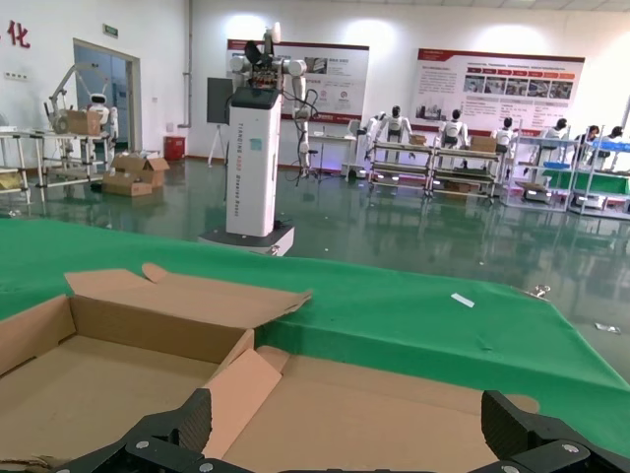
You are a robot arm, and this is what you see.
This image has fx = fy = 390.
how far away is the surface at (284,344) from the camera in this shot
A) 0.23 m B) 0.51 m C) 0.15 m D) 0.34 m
B) 0.51 m
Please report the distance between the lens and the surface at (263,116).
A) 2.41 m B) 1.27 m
A) 2.41 m
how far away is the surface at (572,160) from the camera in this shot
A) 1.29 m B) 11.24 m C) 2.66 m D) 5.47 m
D) 5.47 m
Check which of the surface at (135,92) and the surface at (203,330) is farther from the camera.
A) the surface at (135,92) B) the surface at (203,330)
A) the surface at (135,92)
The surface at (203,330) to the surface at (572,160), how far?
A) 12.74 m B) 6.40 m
B) 6.40 m
